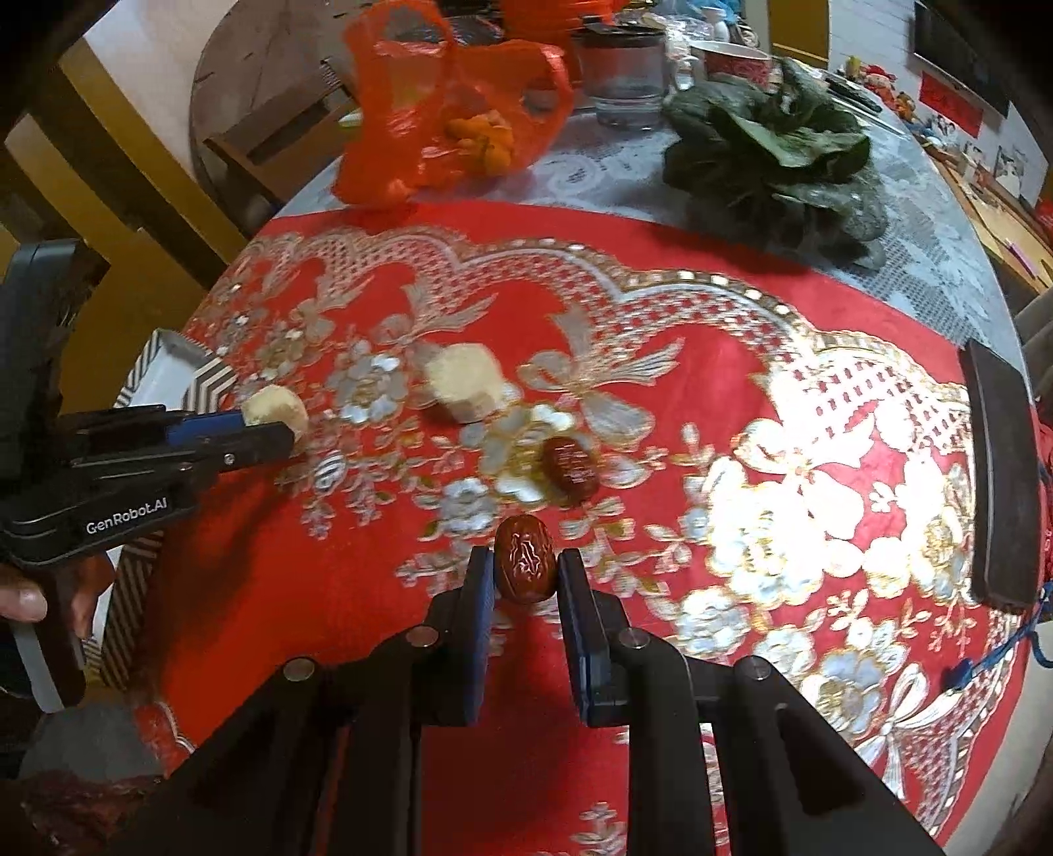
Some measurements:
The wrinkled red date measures 1.8 cm across.
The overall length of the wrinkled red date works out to 2.7 cm.
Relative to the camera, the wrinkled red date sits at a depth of 11.2 cm.
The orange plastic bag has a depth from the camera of 31.4 cm.
